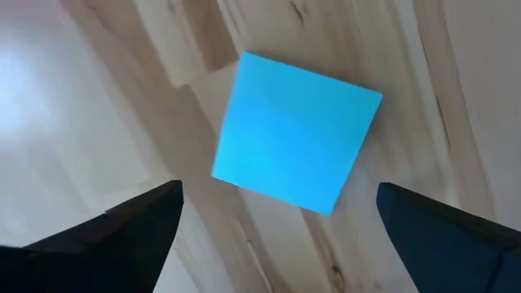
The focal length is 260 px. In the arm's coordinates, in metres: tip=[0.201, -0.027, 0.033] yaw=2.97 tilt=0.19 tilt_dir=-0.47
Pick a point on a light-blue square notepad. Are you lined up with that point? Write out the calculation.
Light-blue square notepad: pixel (299, 116)
Going straight down, the gripper lands at: (294, 160)
Offset right in the image ≈ 0.002 m
Offset up in the image ≈ 0.025 m
Image right, in the arm's axes = (cos(yaw), sin(yaw)) = (cos(2.97), sin(2.97)) = (-0.985, 0.171)
Image up, in the arm's axes = (-sin(yaw), cos(yaw)) = (-0.171, -0.985)
Move = offset right × image right + offset up × image up = 0.002 × (-0.985, 0.171) + 0.025 × (-0.171, -0.985) = (-0.006, -0.024) m
Target = tip + move = (0.201, -0.027) + (-0.006, -0.024) = (0.195, -0.051) m
Distance to move = √((-0.006)² + (-0.024)²) = 0.025 m
Lined up (within 0.02 m)? 0.025 ≥ 0.02, so no
